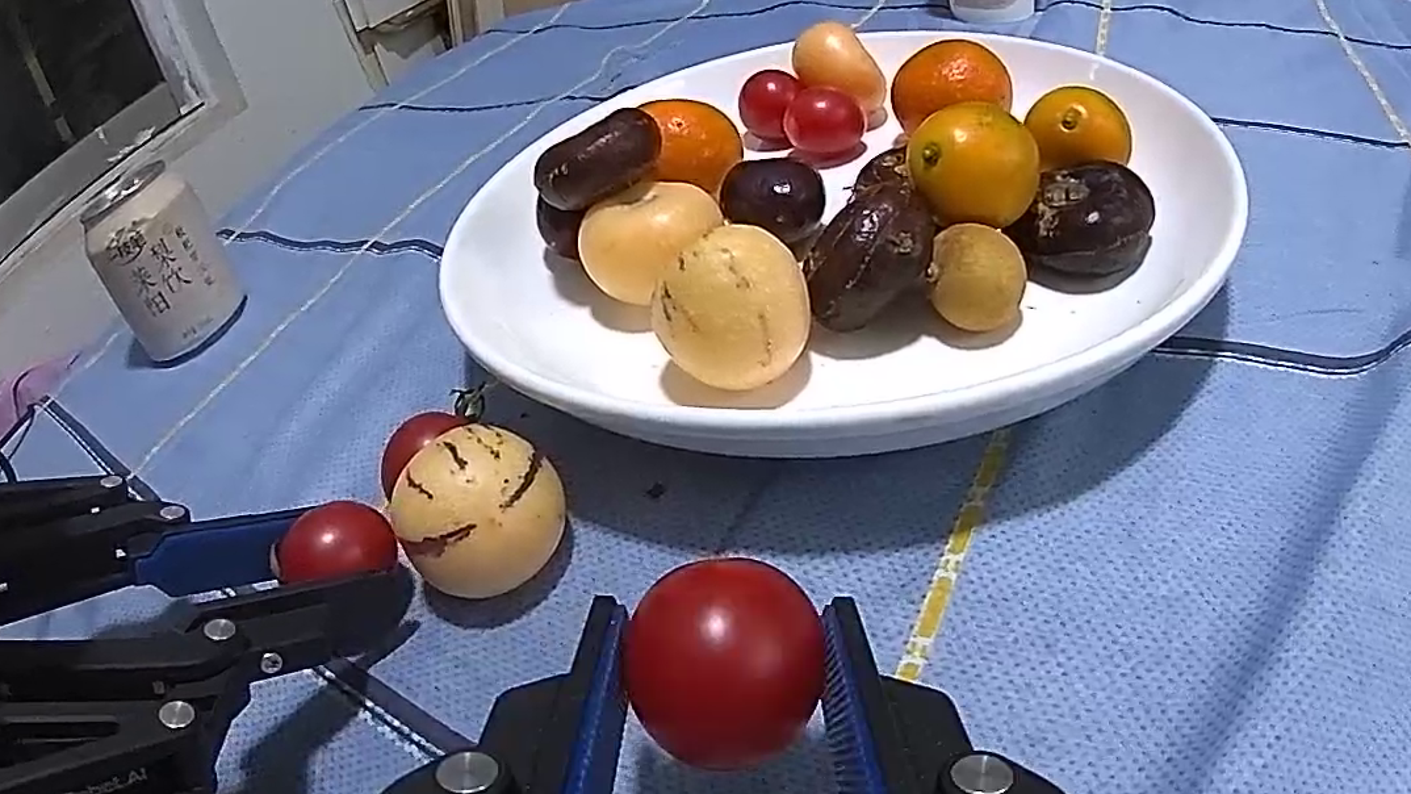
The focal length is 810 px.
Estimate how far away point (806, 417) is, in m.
0.15
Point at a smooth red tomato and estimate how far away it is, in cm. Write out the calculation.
Pixel: (824, 124)
Endpoints: (784, 124), (865, 124)
Size in the image = 865 − 784 = 81 px
Real size ≈ 3.1 cm
Distance = focal length × real size / size in the image = 810 × 3.1 / 81 = 31.0 cm
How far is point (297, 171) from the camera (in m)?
0.49
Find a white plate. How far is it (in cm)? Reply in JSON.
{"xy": [802, 414], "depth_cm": 15.5}
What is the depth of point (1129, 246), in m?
0.20
